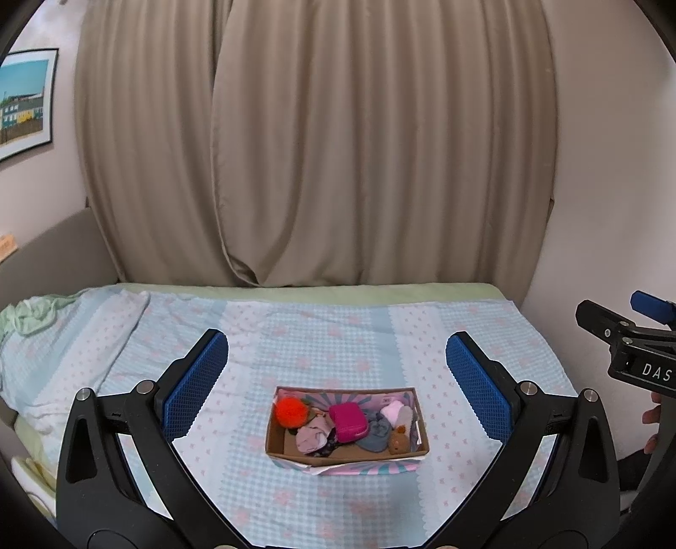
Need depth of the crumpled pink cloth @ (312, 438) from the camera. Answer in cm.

47.2 cm.

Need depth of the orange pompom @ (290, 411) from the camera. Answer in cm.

49.9 cm.

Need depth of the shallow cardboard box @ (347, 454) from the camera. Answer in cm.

46.1 cm.

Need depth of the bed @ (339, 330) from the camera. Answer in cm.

85.9 cm.

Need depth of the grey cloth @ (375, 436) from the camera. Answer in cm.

47.8 cm.

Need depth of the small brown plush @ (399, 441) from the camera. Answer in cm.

44.9 cm.

